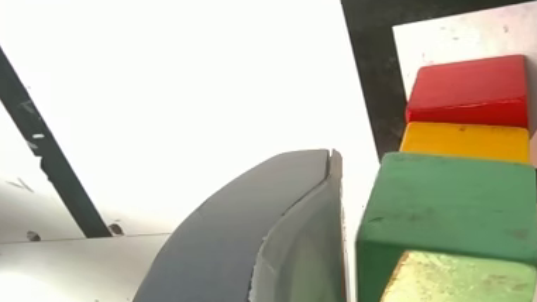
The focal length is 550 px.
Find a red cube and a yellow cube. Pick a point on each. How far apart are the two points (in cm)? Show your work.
Red cube: pixel (479, 91), depth ≈ 18.9 cm
Yellow cube: pixel (486, 143), depth ≈ 17.4 cm
Difference in the image plane ≈ 2.0 cm
Depth difference = 18.9 - 17.4 = 1.5 cm
Distance = √(difference in the image plane² + depth difference²) = √(2.0² + 1.5²) = 2.5 cm
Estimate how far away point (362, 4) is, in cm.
21.1
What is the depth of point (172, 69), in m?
0.248
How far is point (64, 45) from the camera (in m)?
0.255
